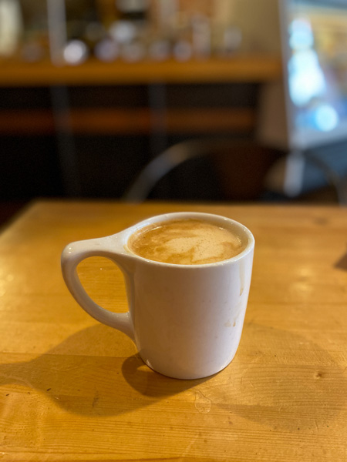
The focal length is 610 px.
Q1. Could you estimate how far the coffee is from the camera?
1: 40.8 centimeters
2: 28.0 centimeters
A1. 1

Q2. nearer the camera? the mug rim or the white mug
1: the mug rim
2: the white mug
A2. 2

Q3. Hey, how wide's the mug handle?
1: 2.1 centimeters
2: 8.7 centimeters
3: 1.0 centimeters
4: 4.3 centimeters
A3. 4

